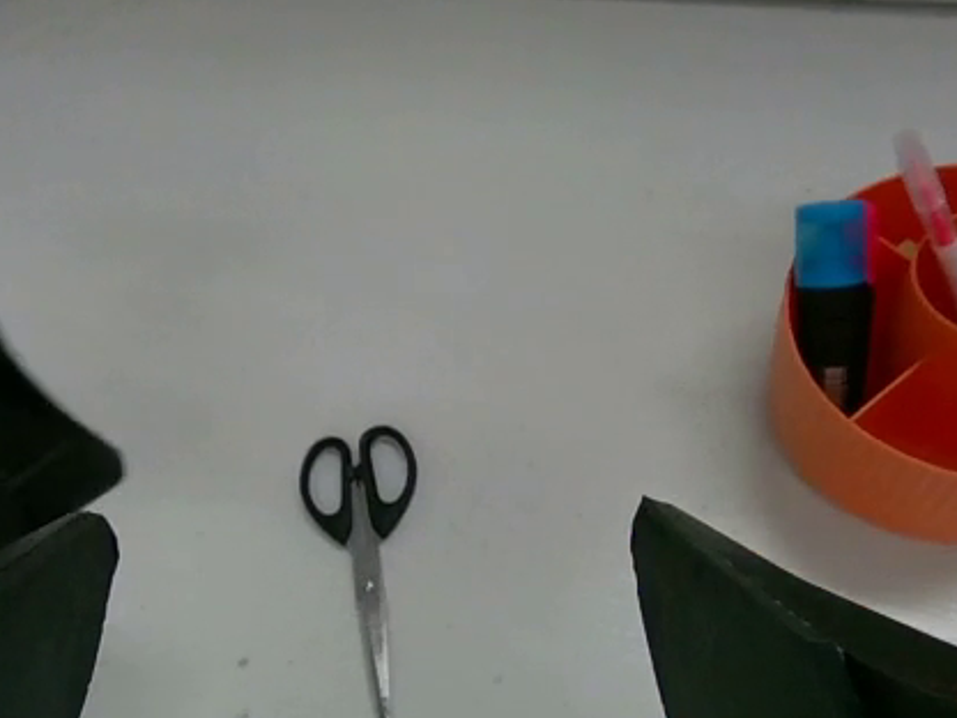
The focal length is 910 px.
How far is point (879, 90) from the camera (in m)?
0.530
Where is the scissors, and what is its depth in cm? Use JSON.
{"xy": [360, 523], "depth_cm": 47.4}
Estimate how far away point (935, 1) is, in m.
0.565
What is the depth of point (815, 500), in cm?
42.8
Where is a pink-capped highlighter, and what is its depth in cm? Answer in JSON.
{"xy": [921, 182], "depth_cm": 31.8}
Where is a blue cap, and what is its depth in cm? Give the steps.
Position in the image: (829, 228)
Endpoints: (832, 201), (832, 286)
Size in pixels = 286 - 201 = 85 px
Actual size ≈ 3.3 cm
Distance from the camera = focal length * actual size / size in pixels = 910 * 3.3 / 85 = 35.3 cm
